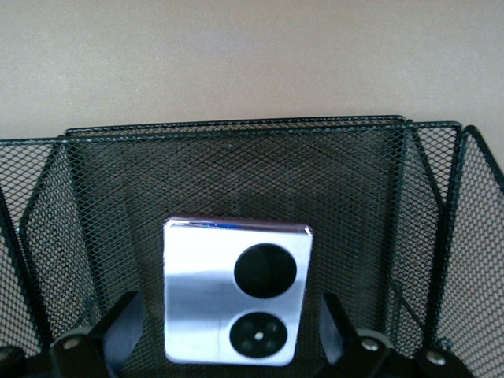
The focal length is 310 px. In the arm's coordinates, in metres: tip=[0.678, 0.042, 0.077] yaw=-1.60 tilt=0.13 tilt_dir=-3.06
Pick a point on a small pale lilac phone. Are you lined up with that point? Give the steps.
Small pale lilac phone: at (236, 291)
Where the gripper would land: (233, 301)
Offset right in the picture ≈ 0.002 m
Offset up in the picture ≈ 0.010 m
Picture right, in the arm's axes = (cos(yaw), sin(yaw)) = (cos(-1.60), sin(-1.60)) = (-0.029, -1.000)
Picture up, in the arm's axes = (-sin(yaw), cos(yaw)) = (1.000, -0.029)
Move = offset right · picture right + offset up · picture up = 0.002 · (-0.029, -1.000) + 0.010 · (1.000, -0.029) = (0.010, -0.002) m
New position = tip + move = (0.678, 0.042) + (0.010, -0.002) = (0.688, 0.040) m
Distance to move = √(0.010² + (-0.002)²) = 0.010 m
Lined up (within 0.02 m)? 0.010 < 0.02, so yes
